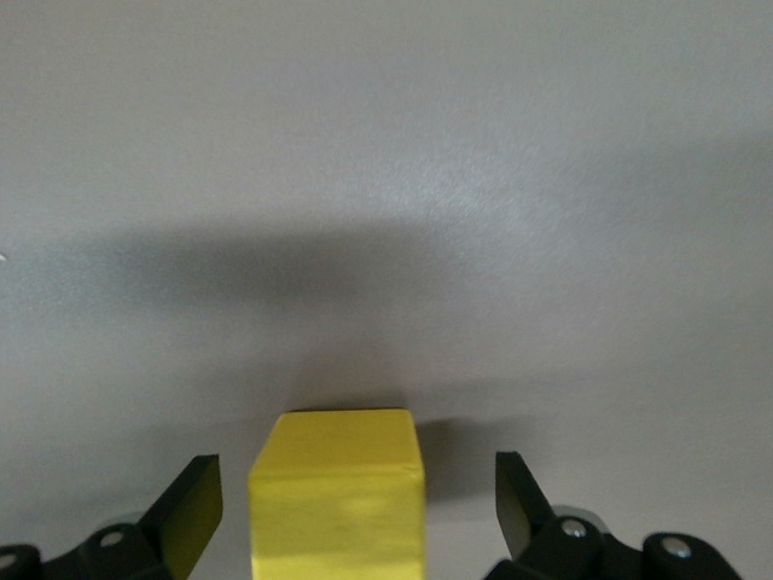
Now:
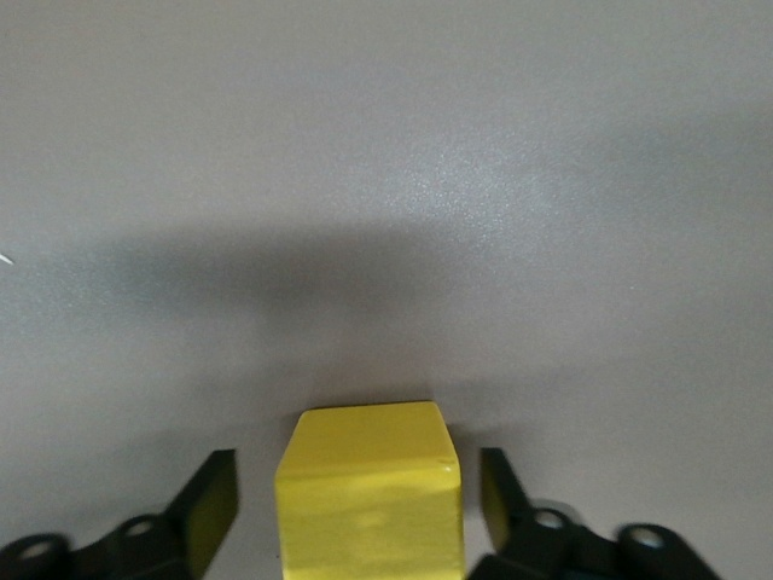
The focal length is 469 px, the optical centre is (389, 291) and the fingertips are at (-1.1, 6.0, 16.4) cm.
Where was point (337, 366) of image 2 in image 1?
[318, 370]
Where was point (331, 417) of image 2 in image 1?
[307, 421]
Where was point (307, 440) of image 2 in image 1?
[282, 442]
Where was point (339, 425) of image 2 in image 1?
[315, 428]
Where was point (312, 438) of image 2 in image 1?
[287, 440]
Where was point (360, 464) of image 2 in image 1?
[330, 467]
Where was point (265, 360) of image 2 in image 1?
[248, 362]
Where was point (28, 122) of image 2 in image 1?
[26, 124]
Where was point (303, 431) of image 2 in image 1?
[279, 434]
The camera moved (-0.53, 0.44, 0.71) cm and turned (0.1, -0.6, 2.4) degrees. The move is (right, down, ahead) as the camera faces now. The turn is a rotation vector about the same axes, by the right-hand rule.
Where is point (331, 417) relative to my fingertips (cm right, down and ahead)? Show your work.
Match in image 1: (307, 421)
Lens distortion: small
With the camera's turn undone = (307, 421) rotated by (-0.1, 0.6, -2.4) degrees = (318, 425)
Shift in x = 318 - 331 = -13 px
Pixels from centre = 318 - 389 = -71 px
Depth = (focal length * move right - pixels from centre * move ahead) / shift = (469 * (-0.53) - (-71) * 0.71) / (-13) = (-248.57 - (-50.41)) / (-13) = -198.16 / (-13) = 15.2 cm
Right of the camera = (x - centre x) * depth / focal length = (331 - 389) * 15.2 / 469 = -1.9 cm
Down from the camera = (y - centre y) * depth / focal length = (417 - 291) * 15.2 / 469 = 4.1 cm
Offset = (right, down, depth) - fingertips = (-1.9, 4.1, 15.2) - (-1.1, 6.0, 16.4) = (-0.8, -1.9, -1.2) cm
Is that point where the fingertips would close? no
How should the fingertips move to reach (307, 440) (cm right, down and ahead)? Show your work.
Match in image 1: (282, 442)
Lens distortion: small
With the camera's turn undone = (282, 442) rotated by (-0.1, 0.6, -2.4) degrees = (294, 447)
Shift in x = 294 - 307 = -13 px
Pixels from centre = 294 - 389 = -95 px
Depth = (focal length * move right - pixels from centre * move ahead) / shift = (469 * (-0.53) - (-95) * 0.71) / (-13) = (-248.57 - (-67.45)) / (-13) = -181.12 / (-13) = 13.9 cm
Right of the camera = (x - centre x) * depth / focal length = (307 - 389) * 13.9 / 469 = -2.4 cm
Down from the camera = (y - centre y) * depth / focal length = (440 - 291) * 13.9 / 469 = 4.4 cm
Offset = (right, down, depth) - fingertips = (-2.4, 4.4, 13.9) - (-1.1, 6.0, 16.4) = (-1.3, -1.6, -2.5) cm
Is that point where the fingertips would close? no
